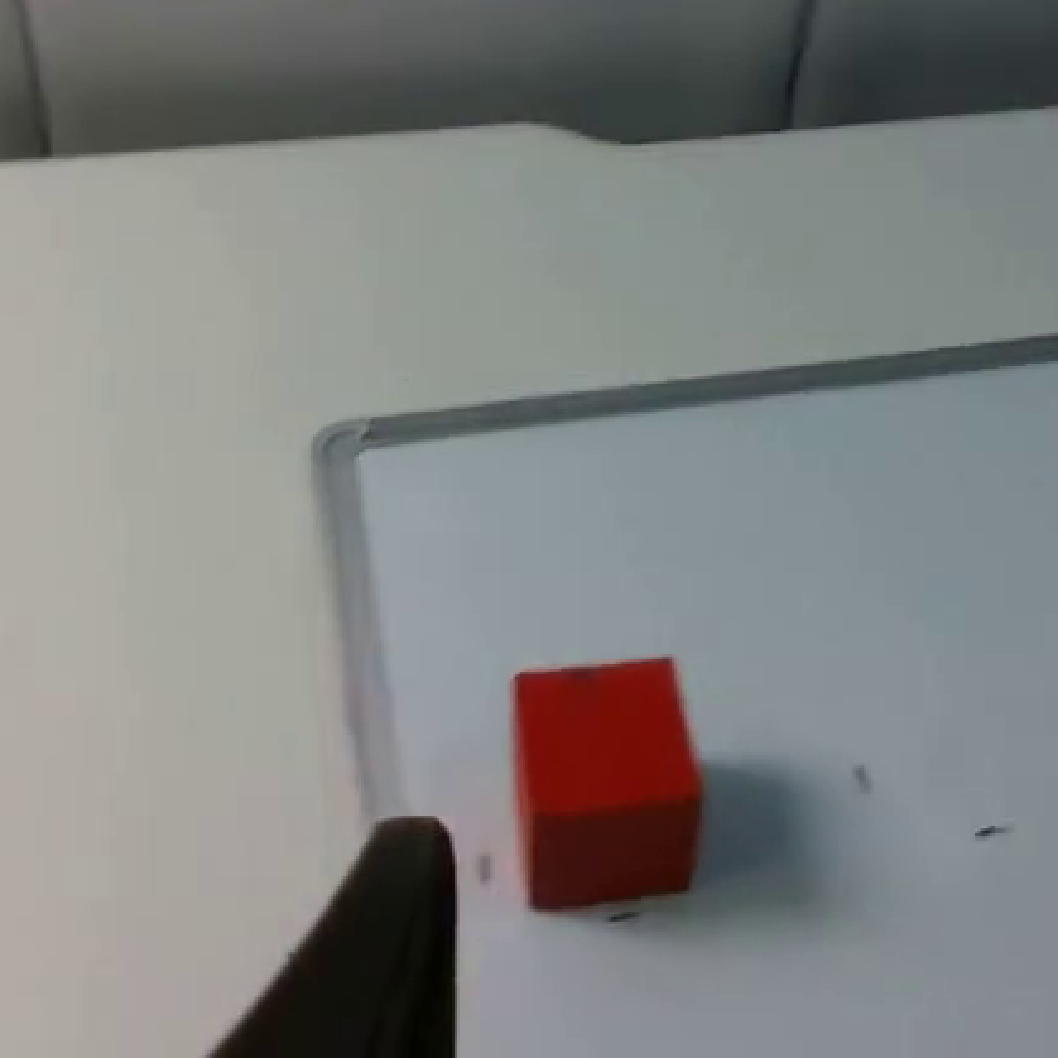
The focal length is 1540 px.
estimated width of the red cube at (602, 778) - 2.0 inches
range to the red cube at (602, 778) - 17.0 inches
